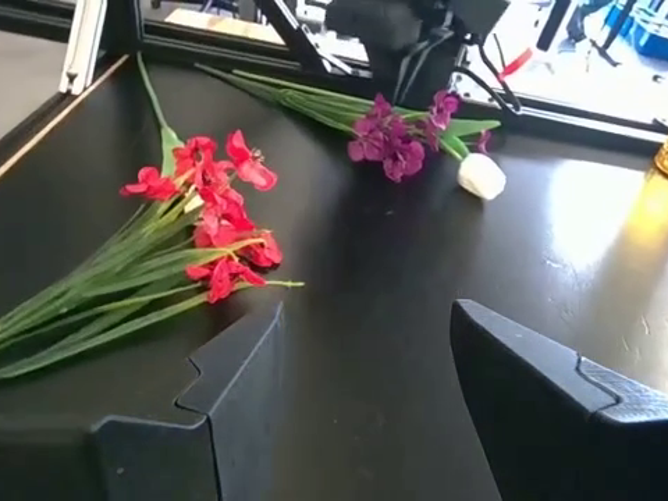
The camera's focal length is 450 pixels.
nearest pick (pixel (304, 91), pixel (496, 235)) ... Pixel (496, 235)
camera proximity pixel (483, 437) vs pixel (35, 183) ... Pixel (483, 437)
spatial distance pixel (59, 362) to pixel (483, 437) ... 0.23m
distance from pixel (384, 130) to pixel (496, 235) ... 0.14m
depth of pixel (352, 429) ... 0.24m
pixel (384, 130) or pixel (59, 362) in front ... Pixel (59, 362)
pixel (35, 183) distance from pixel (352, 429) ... 0.29m
